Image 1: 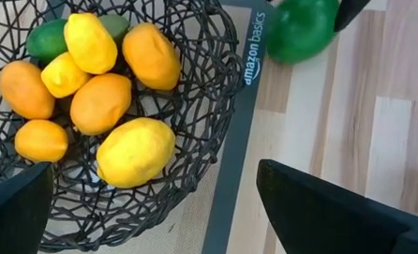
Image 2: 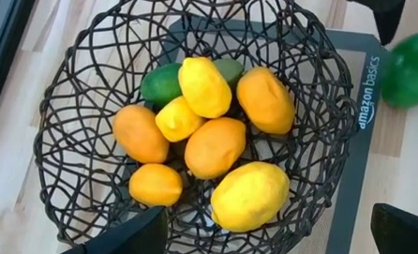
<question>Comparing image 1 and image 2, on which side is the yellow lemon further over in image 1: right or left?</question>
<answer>Left.</answer>
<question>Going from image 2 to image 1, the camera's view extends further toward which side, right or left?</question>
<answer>Right.</answer>
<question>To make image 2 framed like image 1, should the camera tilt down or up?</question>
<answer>Down.</answer>
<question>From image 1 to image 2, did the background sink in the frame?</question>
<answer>Yes.</answer>
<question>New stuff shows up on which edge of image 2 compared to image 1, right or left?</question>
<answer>Left.</answer>
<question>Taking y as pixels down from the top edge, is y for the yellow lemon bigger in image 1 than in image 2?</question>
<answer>No.</answer>
